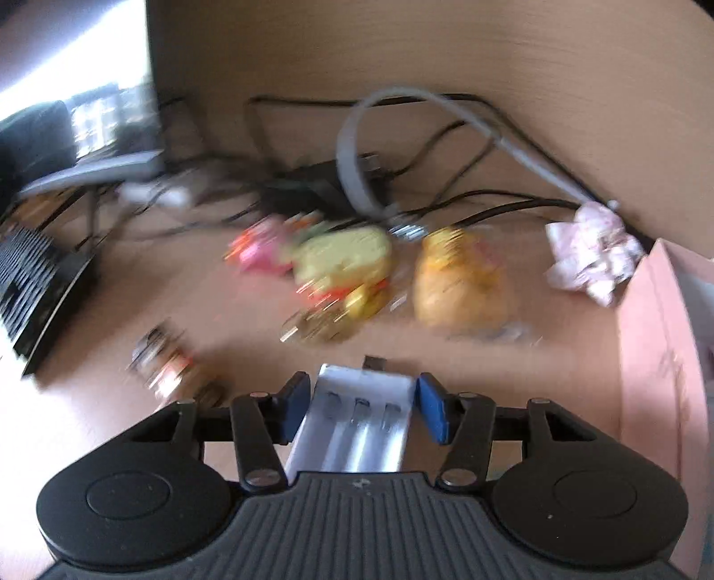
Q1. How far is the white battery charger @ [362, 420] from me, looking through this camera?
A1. roughly 12.2 cm

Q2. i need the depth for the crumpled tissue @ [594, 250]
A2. roughly 18.6 cm

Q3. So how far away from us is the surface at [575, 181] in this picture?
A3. roughly 21.7 cm

